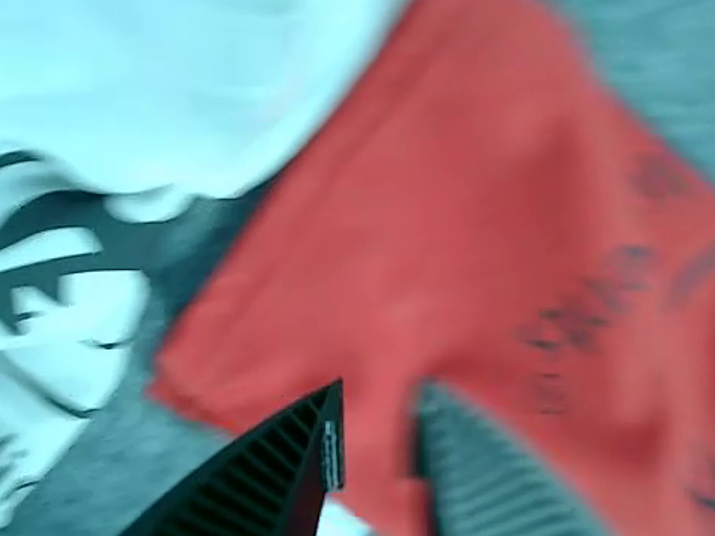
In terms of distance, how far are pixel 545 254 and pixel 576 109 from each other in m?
0.040

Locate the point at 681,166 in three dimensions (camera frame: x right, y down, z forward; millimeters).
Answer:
(88, -27, 185)

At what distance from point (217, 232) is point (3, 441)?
7.7 centimetres

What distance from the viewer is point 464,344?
0.628 feet

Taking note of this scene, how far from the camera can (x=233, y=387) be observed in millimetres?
191

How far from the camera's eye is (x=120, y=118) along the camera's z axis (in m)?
0.163

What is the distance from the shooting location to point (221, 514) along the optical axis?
0.092m

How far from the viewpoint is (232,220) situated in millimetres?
184

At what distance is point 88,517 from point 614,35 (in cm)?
20.0

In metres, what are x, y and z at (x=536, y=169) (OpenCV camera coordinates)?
(0.048, -0.026, 0.183)

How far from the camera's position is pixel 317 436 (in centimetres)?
11.6

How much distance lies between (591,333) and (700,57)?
0.078 meters

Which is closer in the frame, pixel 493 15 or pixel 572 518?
pixel 572 518

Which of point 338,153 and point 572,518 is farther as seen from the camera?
point 338,153

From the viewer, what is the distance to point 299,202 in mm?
181

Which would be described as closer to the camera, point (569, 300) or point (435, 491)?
point (435, 491)

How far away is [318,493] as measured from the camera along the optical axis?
118mm
